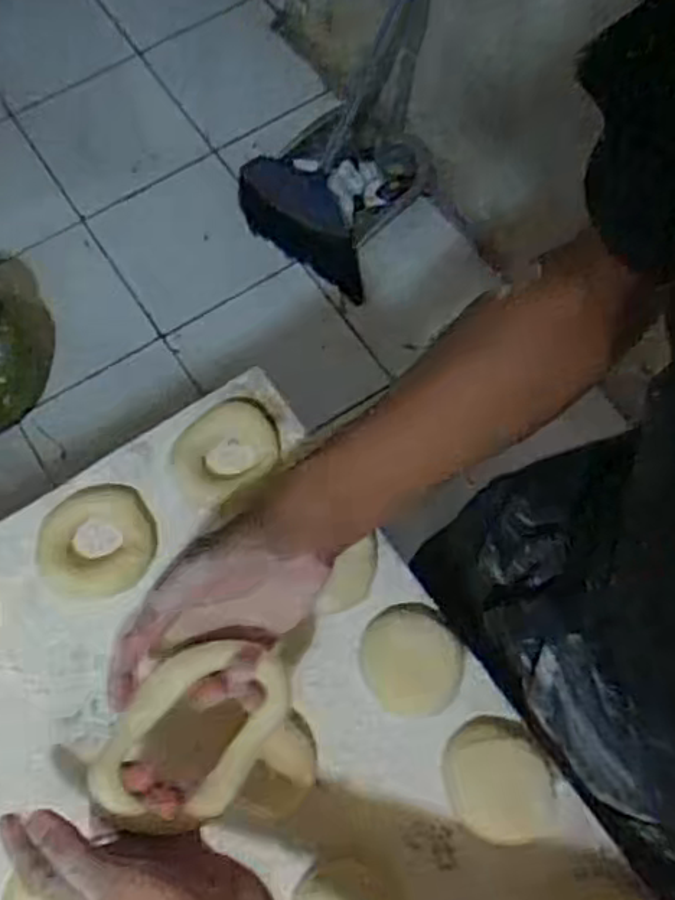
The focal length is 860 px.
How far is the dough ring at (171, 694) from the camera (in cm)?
44.5
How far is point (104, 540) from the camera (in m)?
0.552
